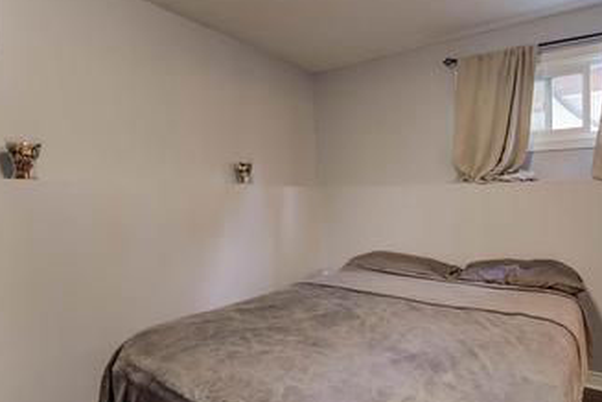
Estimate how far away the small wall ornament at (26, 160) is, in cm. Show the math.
Edge pixels: (23, 140), (23, 179)
True size ≈ 17.6 cm
Apparent size = 179 - 140 = 39 px
Focal length ≈ 410 px
Distance from the camera = focal length * true size / apparent size = 410 * 17.6 / 39 = 185.0 cm
